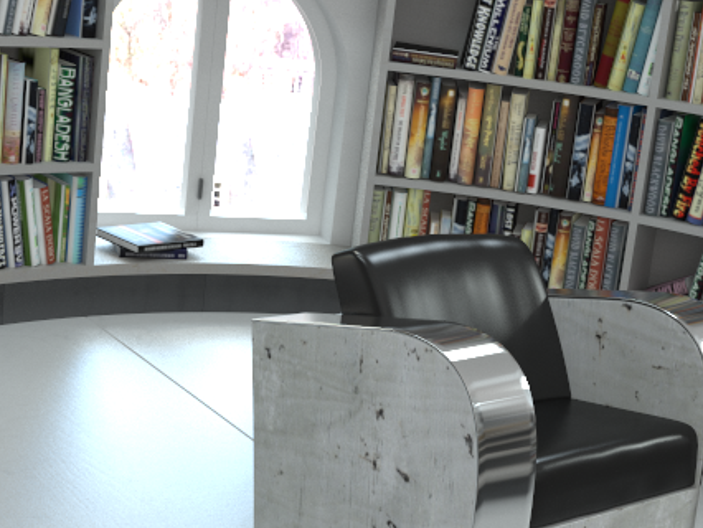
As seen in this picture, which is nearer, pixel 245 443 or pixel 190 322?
pixel 245 443

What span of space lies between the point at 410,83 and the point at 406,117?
0.12m

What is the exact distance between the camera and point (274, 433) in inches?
122

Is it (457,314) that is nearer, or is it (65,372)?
(457,314)

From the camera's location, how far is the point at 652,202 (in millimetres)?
4834

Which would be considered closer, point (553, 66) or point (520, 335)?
point (520, 335)

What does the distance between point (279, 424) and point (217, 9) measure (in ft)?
7.99

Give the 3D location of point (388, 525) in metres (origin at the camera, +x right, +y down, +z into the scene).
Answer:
(0.07, 0.50, 2.83)

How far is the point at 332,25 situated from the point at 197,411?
176 cm

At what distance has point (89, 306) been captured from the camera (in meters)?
4.79

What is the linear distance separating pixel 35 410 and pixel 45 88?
1128 mm

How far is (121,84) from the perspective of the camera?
3102 centimetres

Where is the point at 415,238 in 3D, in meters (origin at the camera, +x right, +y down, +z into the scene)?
(0.14, -0.06, 3.26)

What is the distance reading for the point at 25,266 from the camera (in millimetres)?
4658

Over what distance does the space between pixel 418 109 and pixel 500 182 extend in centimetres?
38

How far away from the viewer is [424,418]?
2720 millimetres

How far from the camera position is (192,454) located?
3.78 meters

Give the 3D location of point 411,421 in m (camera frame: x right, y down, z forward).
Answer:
(0.11, 0.29, 2.75)

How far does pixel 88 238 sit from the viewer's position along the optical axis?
4.73 metres

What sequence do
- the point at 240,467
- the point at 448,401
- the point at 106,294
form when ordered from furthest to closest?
1. the point at 106,294
2. the point at 240,467
3. the point at 448,401

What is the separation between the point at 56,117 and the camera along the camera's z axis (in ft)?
15.1

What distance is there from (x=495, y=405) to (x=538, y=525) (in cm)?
29

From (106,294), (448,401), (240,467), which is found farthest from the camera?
(106,294)
